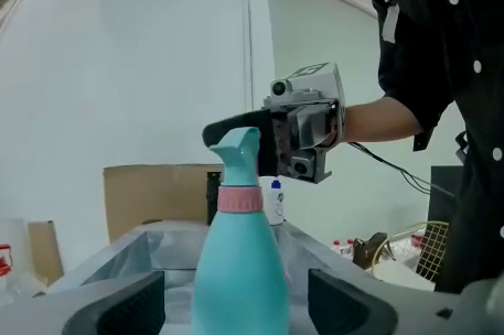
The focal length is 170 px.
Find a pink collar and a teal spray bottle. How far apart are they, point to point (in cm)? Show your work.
Pink collar: at (243, 201), depth ≈ 11.7 cm
Teal spray bottle: at (240, 283), depth ≈ 10.7 cm
Offset in the image plane ≈ 5.8 cm
Depth offset = 11.7 − 10.7 = 1.0 cm
Straight-line distance = √(offset in the image plane² + depth offset²) = √(5.8² + 1.0²) = 5.9 cm
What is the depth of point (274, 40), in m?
0.808
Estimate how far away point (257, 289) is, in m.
0.109
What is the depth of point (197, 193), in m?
0.619
